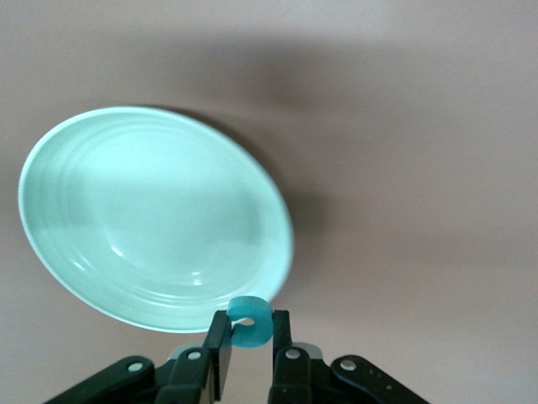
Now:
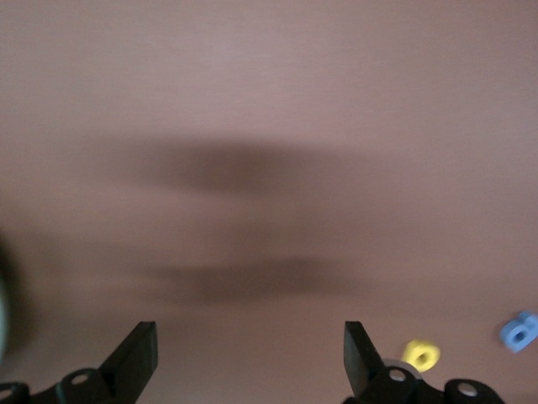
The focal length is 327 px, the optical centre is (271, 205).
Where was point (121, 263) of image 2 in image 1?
[374, 209]
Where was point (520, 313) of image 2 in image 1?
out of view
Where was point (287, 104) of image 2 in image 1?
out of view
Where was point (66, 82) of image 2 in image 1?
[368, 32]
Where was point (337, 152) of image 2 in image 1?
out of view
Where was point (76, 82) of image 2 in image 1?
[378, 33]
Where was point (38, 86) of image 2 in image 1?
[340, 38]
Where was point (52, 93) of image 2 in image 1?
[352, 45]
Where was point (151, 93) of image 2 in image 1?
[452, 42]
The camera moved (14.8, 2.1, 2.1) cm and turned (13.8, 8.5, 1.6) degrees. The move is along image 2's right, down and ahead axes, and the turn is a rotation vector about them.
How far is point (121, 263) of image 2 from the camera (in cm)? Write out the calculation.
Same point in image 1: (374, 209)
Lens distortion: small
With the camera's turn undone = (374, 209) rotated by (-13.8, -8.5, -1.6) degrees = (326, 286)
Shift in x = 326 - 121 = 205 px
Pixels from centre = 326 - 271 = 55 px
Depth = (focal length * move right - pixels from centre * move ahead) / shift = (327 * 14.8 - 55 * 2.1) / 205 = (4839.6 - 115.5) / 205 = 4724.1 / 205 = 23.0 cm
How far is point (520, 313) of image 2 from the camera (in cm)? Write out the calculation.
Same point in image 1: out of view, so can't triangulate
Depth by eye ≈ 27.5 cm
